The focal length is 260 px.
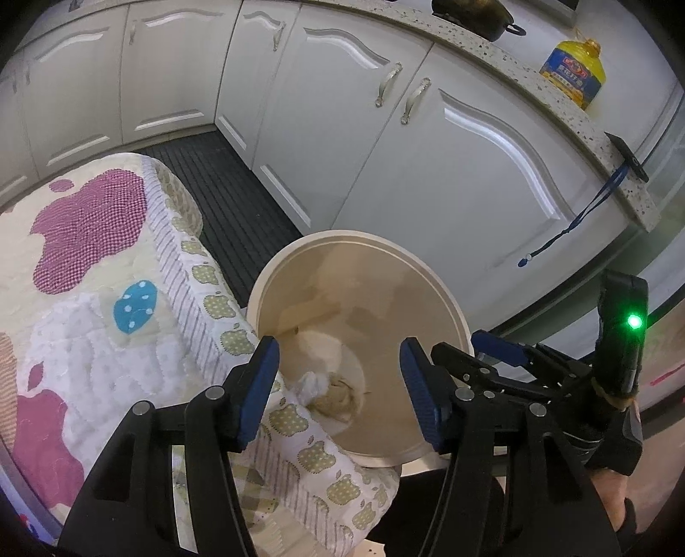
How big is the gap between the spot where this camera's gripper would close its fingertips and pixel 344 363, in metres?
0.351

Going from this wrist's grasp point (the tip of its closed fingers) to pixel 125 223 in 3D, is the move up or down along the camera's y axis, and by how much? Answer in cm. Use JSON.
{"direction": "up", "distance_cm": 7.7}

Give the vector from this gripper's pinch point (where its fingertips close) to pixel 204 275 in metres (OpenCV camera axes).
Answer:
(-0.087, -0.038, 0.024)

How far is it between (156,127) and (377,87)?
1004mm

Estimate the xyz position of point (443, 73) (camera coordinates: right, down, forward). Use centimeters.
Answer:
(17.9, -35.5, 32.2)

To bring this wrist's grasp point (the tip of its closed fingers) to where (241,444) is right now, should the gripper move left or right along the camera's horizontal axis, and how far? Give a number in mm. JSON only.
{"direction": "left", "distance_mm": 29}

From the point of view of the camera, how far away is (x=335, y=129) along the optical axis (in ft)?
1.806

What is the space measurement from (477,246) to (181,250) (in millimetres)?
449

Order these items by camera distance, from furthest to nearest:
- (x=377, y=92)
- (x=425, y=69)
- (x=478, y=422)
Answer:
(x=377, y=92) > (x=425, y=69) > (x=478, y=422)

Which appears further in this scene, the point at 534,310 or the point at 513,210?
the point at 534,310

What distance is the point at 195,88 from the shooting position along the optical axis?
78.6cm

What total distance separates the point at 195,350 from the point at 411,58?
54.0 cm

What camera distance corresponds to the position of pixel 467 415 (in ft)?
0.211

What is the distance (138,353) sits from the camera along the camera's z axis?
11.1 centimetres

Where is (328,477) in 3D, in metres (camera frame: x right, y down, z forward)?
(-0.006, 0.107, 0.114)

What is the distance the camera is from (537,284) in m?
0.362

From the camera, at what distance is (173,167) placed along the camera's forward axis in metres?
0.846

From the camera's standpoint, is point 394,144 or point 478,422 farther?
point 394,144

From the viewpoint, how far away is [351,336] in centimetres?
48.6

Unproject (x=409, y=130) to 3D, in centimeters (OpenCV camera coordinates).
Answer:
(13.2, -28.0, 42.6)

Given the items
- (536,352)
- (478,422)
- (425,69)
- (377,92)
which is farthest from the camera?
(377,92)

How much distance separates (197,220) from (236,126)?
0.738 metres

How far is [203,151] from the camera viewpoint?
0.947 metres

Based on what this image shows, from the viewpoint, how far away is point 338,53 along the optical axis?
1.436 ft

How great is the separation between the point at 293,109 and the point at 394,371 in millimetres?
694

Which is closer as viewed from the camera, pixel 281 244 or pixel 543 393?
pixel 543 393

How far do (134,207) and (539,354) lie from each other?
1.133 feet
